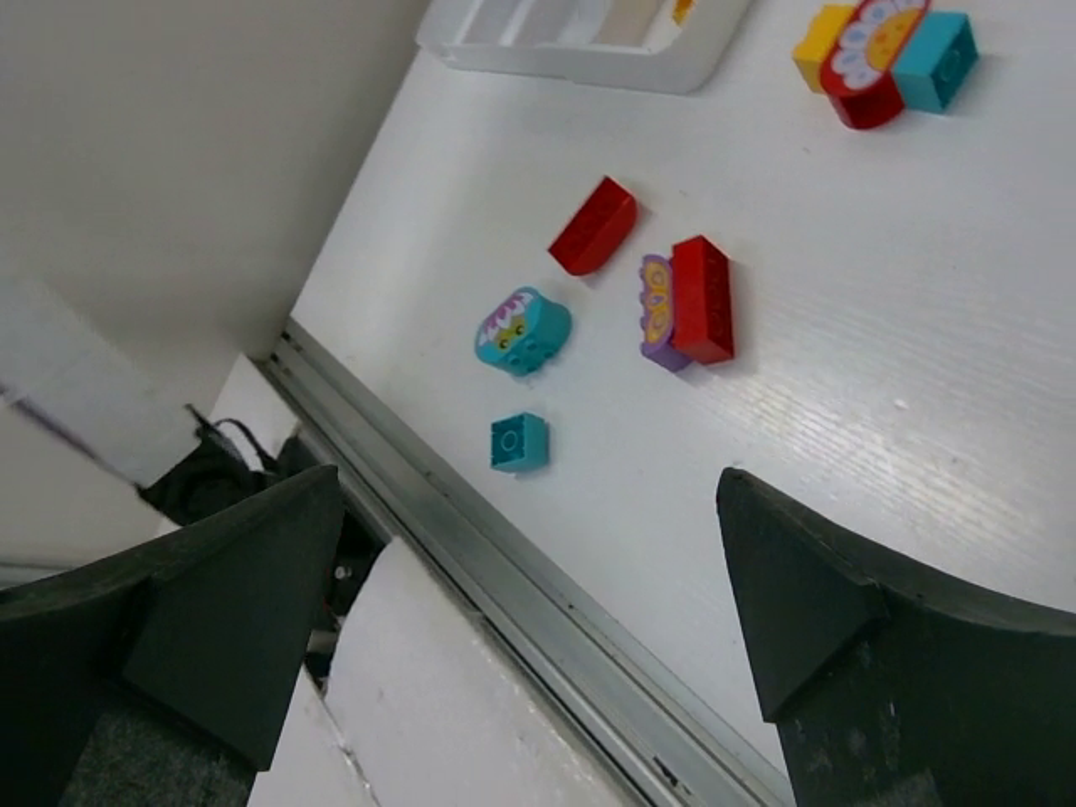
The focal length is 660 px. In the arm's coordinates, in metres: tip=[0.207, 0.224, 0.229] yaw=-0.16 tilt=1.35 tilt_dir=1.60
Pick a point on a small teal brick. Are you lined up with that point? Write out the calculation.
Small teal brick: at (938, 54)
Where the gripper would land if lowered vertically: (844, 584)
Offset right in the picture ≈ 0.095 m
Offset up in the picture ≈ 0.222 m
Picture right, in the arm's axes = (cos(yaw), sin(yaw)) = (cos(-0.16), sin(-0.16)) = (0.987, -0.159)
Picture up, in the arm's axes = (-sin(yaw), cos(yaw)) = (0.159, 0.987)
Move = offset right × picture right + offset up × picture up = 0.095 × (0.987, -0.159) + 0.222 × (0.159, 0.987) = (0.129, 0.204) m
Target = tip + move = (0.207, 0.224) + (0.129, 0.204) = (0.336, 0.428) m
Length of the move = √(0.129² + 0.204²) = 0.241 m
Lined up (within 0.02 m)? 0.241 ≥ 0.02, so no
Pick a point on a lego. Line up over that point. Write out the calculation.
Lego: at (602, 222)
Where the gripper would land if lowered vertically: (844, 584)
Offset right in the picture ≈ -0.101 m
Offset up in the picture ≈ 0.233 m
Picture right, in the arm's axes = (cos(yaw), sin(yaw)) = (cos(-0.16), sin(-0.16)) = (0.987, -0.159)
Picture up, in the arm's axes = (-sin(yaw), cos(yaw)) = (0.159, 0.987)
Move = offset right × picture right + offset up × picture up = -0.101 × (0.987, -0.159) + 0.233 × (0.159, 0.987) = (-0.063, 0.246) m
Target = tip + move = (0.207, 0.224) + (-0.063, 0.246) = (0.144, 0.470) m
Length of the move = √((-0.063)² + 0.246²) = 0.254 m
Lined up before the move (within 0.02 m)? 0.254 ≥ 0.02, so no
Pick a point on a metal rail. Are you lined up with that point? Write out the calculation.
Metal rail: at (659, 738)
Where the gripper would land if lowered vertically: (844, 584)
Offset right in the picture ≈ -0.109 m
Offset up in the picture ≈ -0.067 m
Picture right, in the arm's axes = (cos(yaw), sin(yaw)) = (cos(-0.16), sin(-0.16)) = (0.987, -0.159)
Picture up, in the arm's axes = (-sin(yaw), cos(yaw)) = (0.159, 0.987)
Move = offset right × picture right + offset up × picture up = -0.109 × (0.987, -0.159) + (-0.067) × (0.159, 0.987) = (-0.118, -0.049) m
Target = tip + move = (0.207, 0.224) + (-0.118, -0.049) = (0.089, 0.175) m
Length of the move = √((-0.118)² + (-0.049)²) = 0.128 m
Lined up (within 0.02 m)? 0.128 ≥ 0.02, so no
